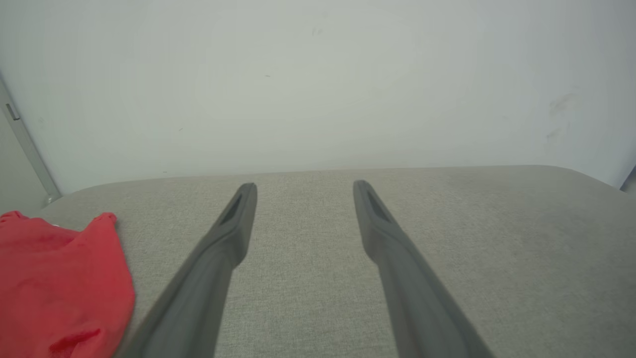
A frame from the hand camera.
Find the distance between the garment at (60, 278) and the camera. (Unit: inches) Just the number.
8.5

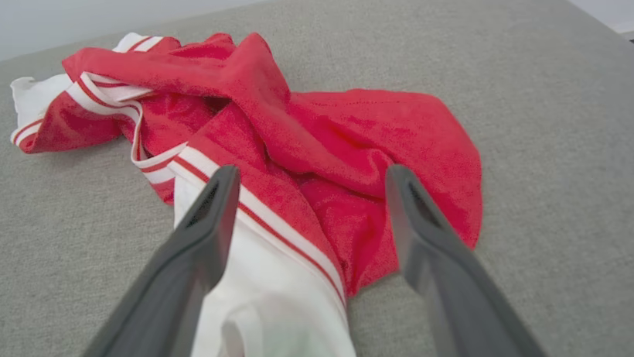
Find the distance between the garment at (294, 143) and the camera. (Unit: inches) Just the number.
8.2

